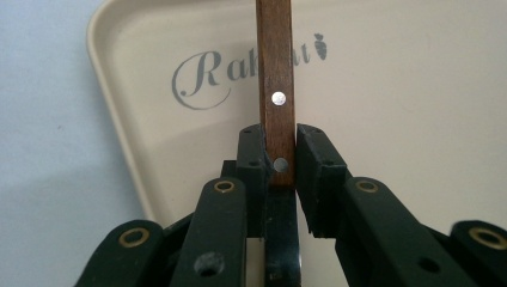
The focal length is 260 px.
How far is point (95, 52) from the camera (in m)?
0.110
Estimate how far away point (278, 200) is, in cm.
9.4
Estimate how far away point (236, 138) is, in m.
0.128
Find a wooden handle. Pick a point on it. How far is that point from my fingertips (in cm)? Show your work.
Where the fingertips would meet: at (276, 148), depth ≈ 11.2 cm
Wooden handle: at (275, 90), depth ≈ 9.9 cm
Forward = object depth - fingertip depth = 9.9 - 11.2 = -1.3 cm
Right of the fingertips ≈ -0.1 cm
Down from the fingertips ≈ -2.2 cm
Straight-line distance = √(forward² + right² + down²) = √((-1.3)² + (-0.1)² + (-2.2)²) = 2.6 cm
